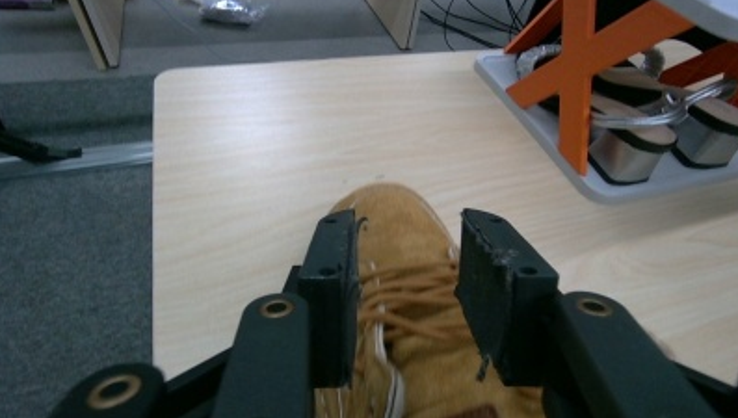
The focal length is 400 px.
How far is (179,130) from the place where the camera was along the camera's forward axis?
1.225 ft

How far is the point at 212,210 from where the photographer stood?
0.319 m

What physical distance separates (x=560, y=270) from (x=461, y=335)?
175 mm

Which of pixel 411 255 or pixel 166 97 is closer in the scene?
pixel 411 255

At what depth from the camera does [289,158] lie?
36.6 centimetres

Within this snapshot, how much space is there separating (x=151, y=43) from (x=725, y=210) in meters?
1.850

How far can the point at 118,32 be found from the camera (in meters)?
1.599

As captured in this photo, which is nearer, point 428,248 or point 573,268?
point 428,248

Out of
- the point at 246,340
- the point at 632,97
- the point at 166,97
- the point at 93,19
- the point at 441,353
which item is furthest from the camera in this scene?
the point at 93,19

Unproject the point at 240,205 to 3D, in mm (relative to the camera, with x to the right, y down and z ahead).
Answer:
(-102, -3, 325)

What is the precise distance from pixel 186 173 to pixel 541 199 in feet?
1.032

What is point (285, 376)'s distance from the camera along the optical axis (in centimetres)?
5.4

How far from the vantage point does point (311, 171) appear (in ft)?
1.178

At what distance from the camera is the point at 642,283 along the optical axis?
0.320m

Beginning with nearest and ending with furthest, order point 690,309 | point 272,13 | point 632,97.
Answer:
point 690,309 < point 632,97 < point 272,13

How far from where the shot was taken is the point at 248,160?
1.176 ft

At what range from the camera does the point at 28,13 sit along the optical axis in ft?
5.425

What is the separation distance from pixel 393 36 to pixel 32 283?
5.212ft

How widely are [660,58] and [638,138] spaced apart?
22.2 cm

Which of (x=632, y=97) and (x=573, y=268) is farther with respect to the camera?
(x=632, y=97)

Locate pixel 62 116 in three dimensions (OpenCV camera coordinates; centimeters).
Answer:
(-98.2, -29.8, 130.6)

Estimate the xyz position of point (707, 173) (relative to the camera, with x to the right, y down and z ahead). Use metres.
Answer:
(0.349, -0.036, 0.406)

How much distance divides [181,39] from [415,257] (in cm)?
179.2
